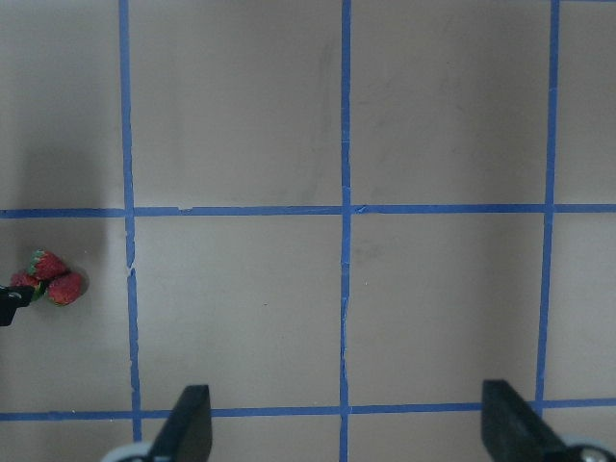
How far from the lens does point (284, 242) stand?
510 millimetres

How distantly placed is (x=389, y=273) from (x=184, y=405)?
41.0cm

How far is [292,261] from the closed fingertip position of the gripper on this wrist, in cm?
35.4

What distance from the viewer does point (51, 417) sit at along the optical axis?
51.9cm

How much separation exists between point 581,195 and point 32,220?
62.7 centimetres

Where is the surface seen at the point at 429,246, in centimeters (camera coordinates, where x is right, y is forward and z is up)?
(13.9, 51.8, -1.6)

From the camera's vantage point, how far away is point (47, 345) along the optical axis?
510mm

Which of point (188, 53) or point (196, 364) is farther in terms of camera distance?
point (196, 364)

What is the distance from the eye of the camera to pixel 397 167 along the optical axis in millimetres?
507

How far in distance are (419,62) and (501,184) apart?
16.8 centimetres

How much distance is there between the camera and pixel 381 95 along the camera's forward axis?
49.7 cm

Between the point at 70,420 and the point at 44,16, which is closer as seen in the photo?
the point at 44,16

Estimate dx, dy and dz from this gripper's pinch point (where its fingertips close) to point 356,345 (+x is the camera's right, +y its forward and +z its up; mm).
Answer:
(43, 366, -75)

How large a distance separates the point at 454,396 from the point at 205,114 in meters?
0.44

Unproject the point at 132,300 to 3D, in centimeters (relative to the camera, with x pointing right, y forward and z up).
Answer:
(-20.2, 50.9, -7.7)

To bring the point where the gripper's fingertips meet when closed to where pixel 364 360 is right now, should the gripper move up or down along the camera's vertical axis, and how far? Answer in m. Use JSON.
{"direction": "down", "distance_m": 0.093}

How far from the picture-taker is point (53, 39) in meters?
0.48

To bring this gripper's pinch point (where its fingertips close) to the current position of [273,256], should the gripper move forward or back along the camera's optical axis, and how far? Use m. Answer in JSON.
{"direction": "forward", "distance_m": 0.351}

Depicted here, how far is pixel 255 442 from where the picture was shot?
53.4 cm

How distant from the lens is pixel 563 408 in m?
0.55

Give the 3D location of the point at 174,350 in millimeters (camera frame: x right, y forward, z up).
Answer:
(-156, 517, -137)

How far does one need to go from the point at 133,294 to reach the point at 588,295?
0.53 m

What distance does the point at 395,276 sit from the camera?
0.52m

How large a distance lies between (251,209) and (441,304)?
248 millimetres
